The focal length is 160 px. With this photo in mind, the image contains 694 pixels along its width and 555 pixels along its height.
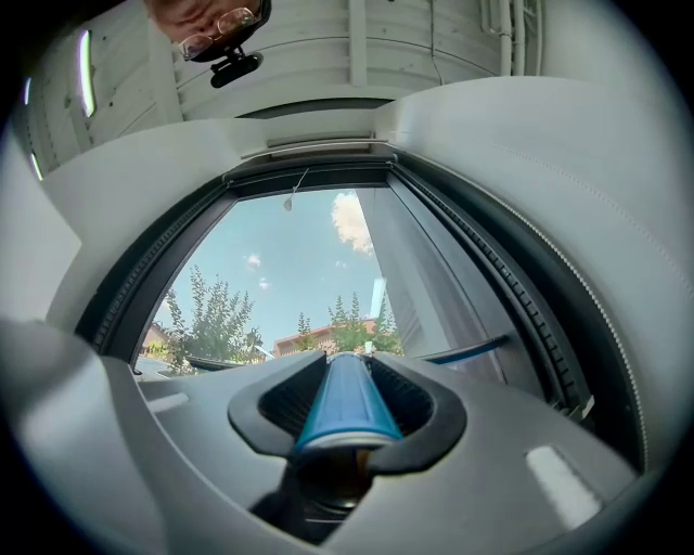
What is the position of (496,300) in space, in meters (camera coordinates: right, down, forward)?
(0.194, 0.038, 0.175)

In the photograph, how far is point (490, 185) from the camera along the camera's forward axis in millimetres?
226

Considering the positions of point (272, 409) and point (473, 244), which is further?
point (473, 244)

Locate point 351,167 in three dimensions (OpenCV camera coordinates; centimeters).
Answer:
(0.5, -37.8, 53.0)

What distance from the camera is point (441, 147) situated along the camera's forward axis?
0.340 m

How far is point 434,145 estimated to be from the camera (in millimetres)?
369

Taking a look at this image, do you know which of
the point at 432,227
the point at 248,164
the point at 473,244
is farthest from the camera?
the point at 248,164

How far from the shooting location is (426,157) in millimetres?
423

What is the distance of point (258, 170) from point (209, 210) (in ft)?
0.763

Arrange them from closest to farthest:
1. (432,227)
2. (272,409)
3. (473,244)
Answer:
(272,409)
(473,244)
(432,227)

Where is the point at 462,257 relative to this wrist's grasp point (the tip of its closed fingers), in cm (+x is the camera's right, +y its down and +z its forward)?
(19.3, -7.8, 13.5)

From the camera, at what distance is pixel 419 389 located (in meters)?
0.057

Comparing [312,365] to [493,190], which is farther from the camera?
[493,190]

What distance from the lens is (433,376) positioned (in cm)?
6.0

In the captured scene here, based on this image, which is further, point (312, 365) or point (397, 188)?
point (397, 188)

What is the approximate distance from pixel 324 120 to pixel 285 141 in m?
0.310

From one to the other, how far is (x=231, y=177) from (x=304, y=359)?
2.465 ft

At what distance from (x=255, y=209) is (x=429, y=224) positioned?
584 millimetres

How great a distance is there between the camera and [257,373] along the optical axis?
0.061 meters

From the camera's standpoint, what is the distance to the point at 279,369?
69mm

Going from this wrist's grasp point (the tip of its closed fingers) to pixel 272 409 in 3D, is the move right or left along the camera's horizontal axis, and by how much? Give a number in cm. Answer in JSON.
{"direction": "left", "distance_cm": 2.5}

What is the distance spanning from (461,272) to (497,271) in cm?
7.1

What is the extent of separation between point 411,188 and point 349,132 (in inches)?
37.08

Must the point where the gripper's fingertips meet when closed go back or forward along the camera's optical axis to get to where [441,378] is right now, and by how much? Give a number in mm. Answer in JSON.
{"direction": "back", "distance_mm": 49}

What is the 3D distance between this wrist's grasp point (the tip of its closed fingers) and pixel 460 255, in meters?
0.253

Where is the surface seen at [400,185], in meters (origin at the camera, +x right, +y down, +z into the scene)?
(0.159, -0.275, 0.474)

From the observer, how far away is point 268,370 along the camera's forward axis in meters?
0.066
